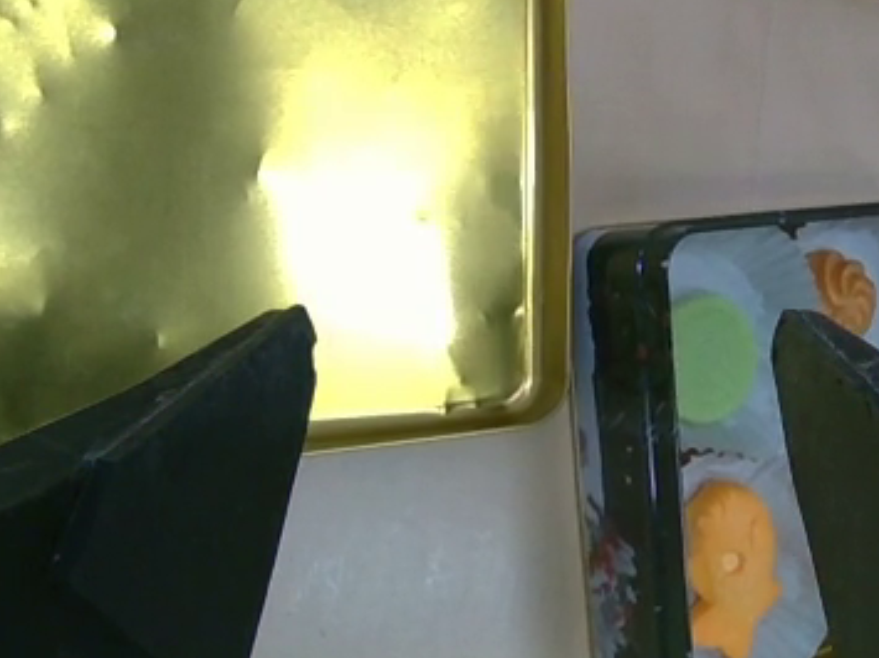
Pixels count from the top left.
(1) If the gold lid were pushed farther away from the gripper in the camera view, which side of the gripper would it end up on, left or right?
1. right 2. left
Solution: 2.
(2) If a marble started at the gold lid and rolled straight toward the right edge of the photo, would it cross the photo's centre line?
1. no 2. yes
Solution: 2.
